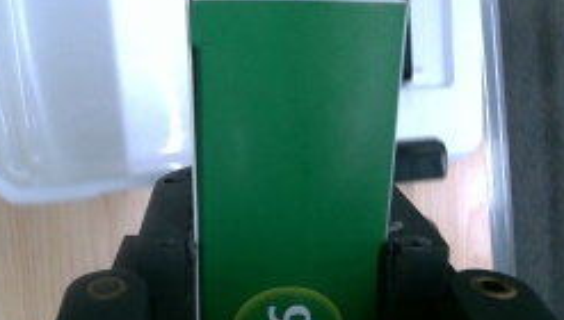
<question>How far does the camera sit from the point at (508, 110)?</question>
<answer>I'd estimate 129.8 cm.</answer>
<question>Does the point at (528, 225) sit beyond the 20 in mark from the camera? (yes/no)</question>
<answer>Yes.</answer>
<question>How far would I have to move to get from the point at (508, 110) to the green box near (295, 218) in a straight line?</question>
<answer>My estimate is 134.5 cm.</answer>
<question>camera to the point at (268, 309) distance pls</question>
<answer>Estimated at 8.0 cm.</answer>
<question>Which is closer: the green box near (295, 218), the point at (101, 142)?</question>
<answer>It looks like the green box near (295, 218) is nearer.</answer>
